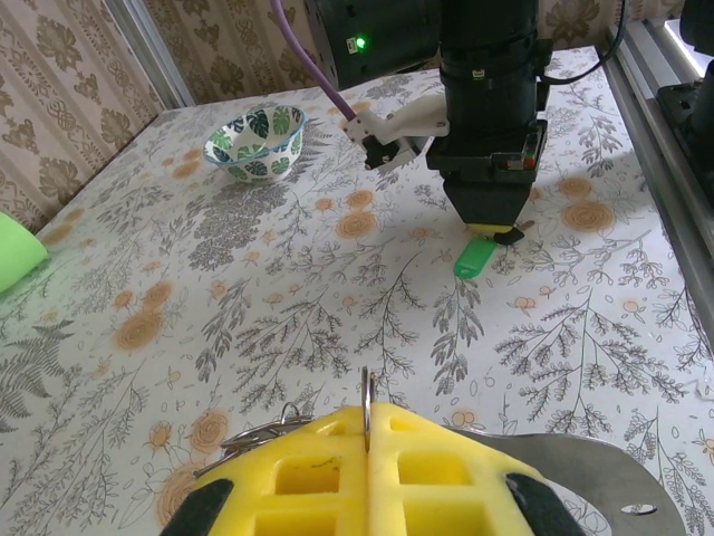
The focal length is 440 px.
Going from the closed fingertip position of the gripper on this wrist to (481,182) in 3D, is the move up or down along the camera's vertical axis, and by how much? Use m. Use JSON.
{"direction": "up", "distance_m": 0.094}

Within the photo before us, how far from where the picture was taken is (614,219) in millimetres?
347

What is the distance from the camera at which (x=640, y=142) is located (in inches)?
16.14

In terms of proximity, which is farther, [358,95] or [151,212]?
[358,95]

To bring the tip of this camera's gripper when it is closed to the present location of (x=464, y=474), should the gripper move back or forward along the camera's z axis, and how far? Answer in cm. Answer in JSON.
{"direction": "back", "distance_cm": 2.7}

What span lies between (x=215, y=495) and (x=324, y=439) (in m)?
0.02

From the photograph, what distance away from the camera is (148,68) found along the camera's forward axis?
2.498 feet

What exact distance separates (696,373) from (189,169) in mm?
584

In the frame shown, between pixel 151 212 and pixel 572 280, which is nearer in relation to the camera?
pixel 572 280

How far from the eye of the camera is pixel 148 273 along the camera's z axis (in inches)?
17.55

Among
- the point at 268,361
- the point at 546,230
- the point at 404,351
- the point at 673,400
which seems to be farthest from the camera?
the point at 546,230

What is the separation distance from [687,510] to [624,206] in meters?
0.23

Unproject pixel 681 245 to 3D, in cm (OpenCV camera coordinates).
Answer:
(23.5, -1.7, 31.5)

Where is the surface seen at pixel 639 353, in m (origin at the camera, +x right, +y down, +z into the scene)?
(0.172, 0.052, 0.266)

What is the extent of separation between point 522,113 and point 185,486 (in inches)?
12.48

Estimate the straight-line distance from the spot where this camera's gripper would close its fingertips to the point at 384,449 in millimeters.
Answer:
23

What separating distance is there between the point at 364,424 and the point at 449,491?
0.075 ft

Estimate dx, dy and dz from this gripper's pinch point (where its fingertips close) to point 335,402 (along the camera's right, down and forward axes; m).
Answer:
(-0.019, 0.056, 0.198)

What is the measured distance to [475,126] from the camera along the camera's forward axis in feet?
0.91

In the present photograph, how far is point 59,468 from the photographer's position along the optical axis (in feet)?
1.00

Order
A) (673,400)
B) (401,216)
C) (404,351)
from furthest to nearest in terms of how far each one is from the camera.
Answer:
(401,216) > (404,351) > (673,400)

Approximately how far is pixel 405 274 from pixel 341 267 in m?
0.06

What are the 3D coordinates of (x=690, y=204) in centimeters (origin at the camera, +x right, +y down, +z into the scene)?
(26.0, -5.0, 34.0)

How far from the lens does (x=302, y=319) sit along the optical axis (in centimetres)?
35.1

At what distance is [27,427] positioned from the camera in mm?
340

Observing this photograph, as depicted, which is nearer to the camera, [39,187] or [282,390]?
[282,390]

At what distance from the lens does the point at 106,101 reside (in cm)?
69.0
